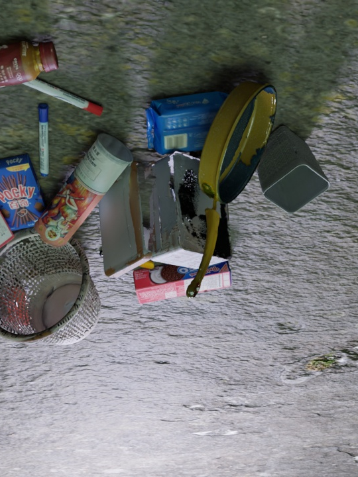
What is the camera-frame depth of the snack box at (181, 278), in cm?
131.3
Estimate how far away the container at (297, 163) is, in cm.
105.6
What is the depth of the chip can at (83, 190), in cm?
105.8
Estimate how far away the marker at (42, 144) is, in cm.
101.6
